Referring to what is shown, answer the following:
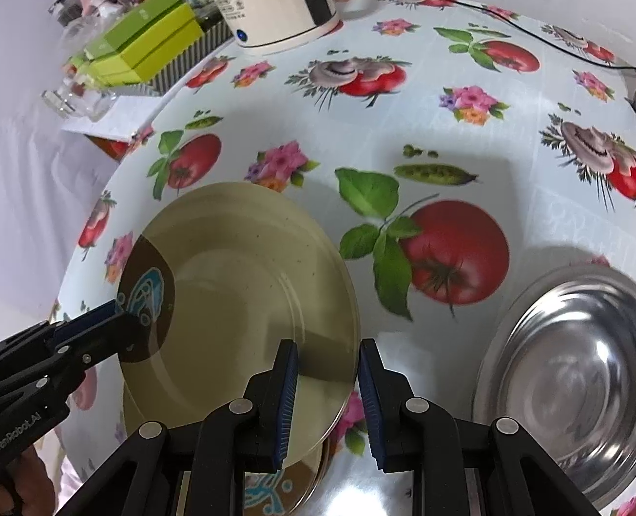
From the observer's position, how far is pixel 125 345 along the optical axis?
0.447ft

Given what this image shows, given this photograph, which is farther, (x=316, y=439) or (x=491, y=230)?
(x=491, y=230)

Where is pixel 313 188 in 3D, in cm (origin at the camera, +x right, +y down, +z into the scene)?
(-0.4, -5.0, 21.0)

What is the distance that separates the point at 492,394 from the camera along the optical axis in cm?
10.3

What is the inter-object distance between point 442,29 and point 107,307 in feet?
1.394

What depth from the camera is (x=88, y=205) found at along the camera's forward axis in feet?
2.904

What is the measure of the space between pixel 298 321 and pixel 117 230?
0.857ft

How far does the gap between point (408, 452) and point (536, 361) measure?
117 mm

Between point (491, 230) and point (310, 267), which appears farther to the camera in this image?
point (491, 230)

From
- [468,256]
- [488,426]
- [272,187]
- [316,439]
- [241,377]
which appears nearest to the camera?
[488,426]

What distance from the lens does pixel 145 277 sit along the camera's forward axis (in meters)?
0.157

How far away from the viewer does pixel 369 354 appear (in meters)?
0.106

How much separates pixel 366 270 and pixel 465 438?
12.1 cm

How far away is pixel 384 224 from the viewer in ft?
0.604

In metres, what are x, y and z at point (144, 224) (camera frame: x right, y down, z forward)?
(-0.170, -0.035, 0.258)

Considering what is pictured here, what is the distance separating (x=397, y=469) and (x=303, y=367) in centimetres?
6.7

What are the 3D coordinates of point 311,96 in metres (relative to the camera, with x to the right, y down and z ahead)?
(-0.007, -0.152, 0.253)

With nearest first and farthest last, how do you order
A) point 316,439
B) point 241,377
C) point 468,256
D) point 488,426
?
point 488,426 → point 316,439 → point 241,377 → point 468,256

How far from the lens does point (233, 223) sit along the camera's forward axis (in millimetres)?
146

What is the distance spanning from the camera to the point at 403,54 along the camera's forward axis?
0.816ft

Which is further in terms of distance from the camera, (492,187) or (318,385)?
(492,187)

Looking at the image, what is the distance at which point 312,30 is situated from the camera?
293mm

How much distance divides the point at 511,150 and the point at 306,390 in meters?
0.209
